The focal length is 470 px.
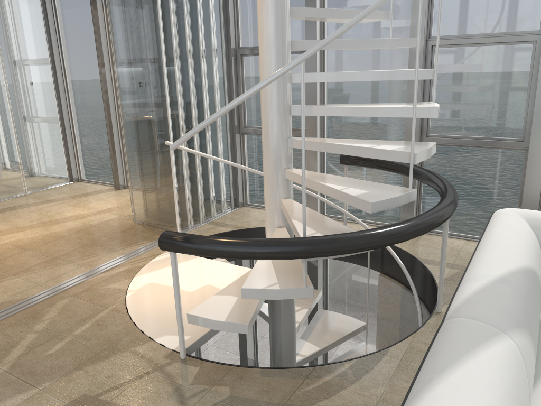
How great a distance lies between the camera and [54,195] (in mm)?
5734

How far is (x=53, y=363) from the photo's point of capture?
2447 mm

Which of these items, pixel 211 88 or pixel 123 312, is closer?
pixel 123 312

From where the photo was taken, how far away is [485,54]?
3.52m

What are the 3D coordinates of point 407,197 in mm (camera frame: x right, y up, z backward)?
(710, 29, -2435)

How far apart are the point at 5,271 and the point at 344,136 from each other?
3017mm

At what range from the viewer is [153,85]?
3.99 m

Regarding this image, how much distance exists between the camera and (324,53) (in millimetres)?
4169

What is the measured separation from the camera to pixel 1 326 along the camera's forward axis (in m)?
2.82

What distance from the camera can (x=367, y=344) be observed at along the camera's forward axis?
167 inches

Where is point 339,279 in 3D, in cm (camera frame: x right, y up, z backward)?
(70, -78, -479)

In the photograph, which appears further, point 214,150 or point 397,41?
point 214,150

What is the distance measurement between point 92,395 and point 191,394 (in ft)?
1.54

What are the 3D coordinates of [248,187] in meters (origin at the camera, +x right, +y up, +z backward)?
(-0.23, 0.16, -5.00)

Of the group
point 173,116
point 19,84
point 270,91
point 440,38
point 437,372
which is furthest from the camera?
point 19,84

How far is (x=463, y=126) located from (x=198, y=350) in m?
4.32

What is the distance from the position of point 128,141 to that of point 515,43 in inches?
131

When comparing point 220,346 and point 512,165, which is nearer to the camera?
point 512,165

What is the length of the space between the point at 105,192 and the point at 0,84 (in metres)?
1.67

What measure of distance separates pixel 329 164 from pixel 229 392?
268 centimetres

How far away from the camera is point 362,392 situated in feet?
7.08

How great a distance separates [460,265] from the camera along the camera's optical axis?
11.3 ft

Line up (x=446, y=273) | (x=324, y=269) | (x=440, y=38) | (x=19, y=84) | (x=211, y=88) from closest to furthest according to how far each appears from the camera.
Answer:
(x=446, y=273) → (x=440, y=38) → (x=211, y=88) → (x=324, y=269) → (x=19, y=84)
